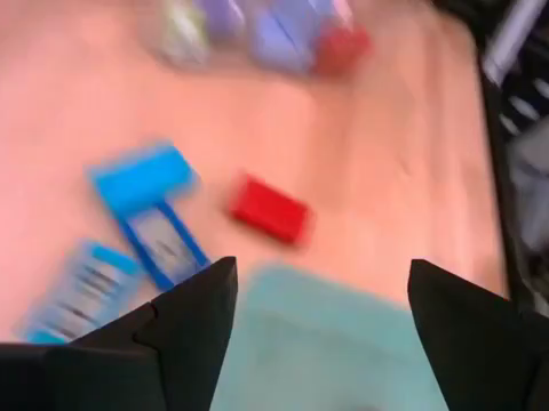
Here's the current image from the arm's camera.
ok so the spot at pixel x=248, y=170 and the spot at pixel x=407, y=114, which one is further away from the camera in this shot
Use a full sentence.
Comparing the spot at pixel x=248, y=170 with the spot at pixel x=407, y=114, the object at greater depth is the spot at pixel x=407, y=114.
For the log: distance between the spot at pixel x=379, y=66 and the spot at pixel x=374, y=163 in meters? Use a full sentence.
The distance from the spot at pixel x=379, y=66 to the spot at pixel x=374, y=163 is 0.153 meters.
What's the camera depth reading for the spot at pixel x=379, y=66 in meters? Use a full sentence.
The depth of the spot at pixel x=379, y=66 is 0.448 meters.
what is distance between the spot at pixel x=324, y=315 and the spot at pixel x=248, y=170
Use meters. Use a full sentence.
The straight-line distance between the spot at pixel x=324, y=315 and the spot at pixel x=248, y=170 is 0.131 meters.
What depth does the camera see the spot at pixel x=374, y=163 at in meters? Use a full sentence.
The scene depth at the spot at pixel x=374, y=163 is 0.369 meters.
